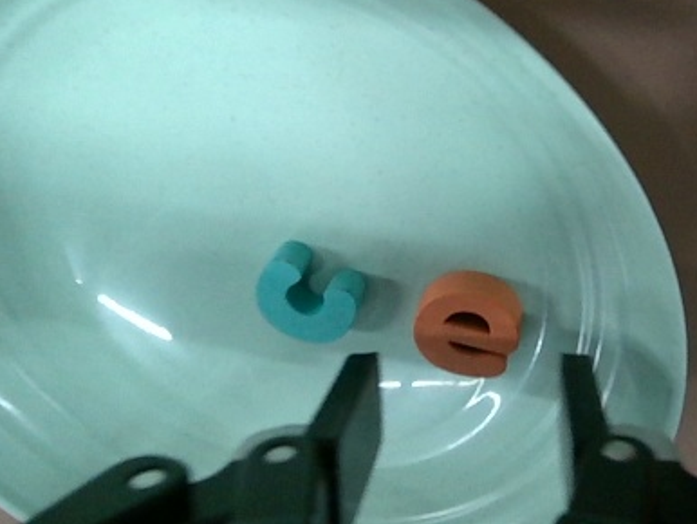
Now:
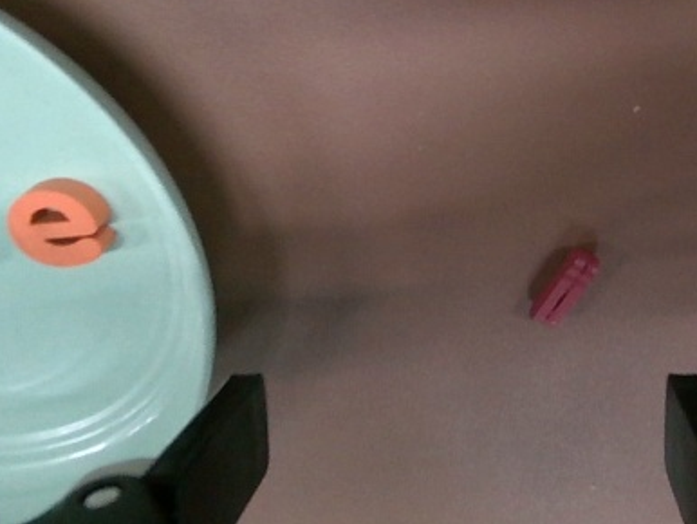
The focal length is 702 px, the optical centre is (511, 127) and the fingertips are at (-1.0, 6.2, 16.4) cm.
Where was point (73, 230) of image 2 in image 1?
[485, 343]
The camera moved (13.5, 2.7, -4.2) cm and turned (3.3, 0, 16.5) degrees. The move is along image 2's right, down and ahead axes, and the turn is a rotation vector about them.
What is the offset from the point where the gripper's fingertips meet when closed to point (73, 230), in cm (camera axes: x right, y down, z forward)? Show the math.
Match in image 1: (485, 343)
Lens distortion: small
Without the rotation = (485, 343) rotated by (-3.3, 0, -16.5) degrees = (554, 386)
Disparity in x = 554 − 73 = 481 px
Pixels from centre = 554 − 511 = 43 px
Depth = (focal length × move right − pixels from centre × move ahead) / disparity = (702 × 13.5 − 43 × (-4.2)) / 481 = (9477 − (-180.6)) / 481 = 9657.6 / 481 = 20.1 cm
Right of the camera ≈ -12.7 cm
Down from the camera ≈ 3.0 cm
Offset = (right, down, depth) − fingertips = (-12.7, 3.0, 20.1) − (-1.0, 6.2, 16.4) = (-11.7, -3.2, 3.7) cm
Between the fingers? no
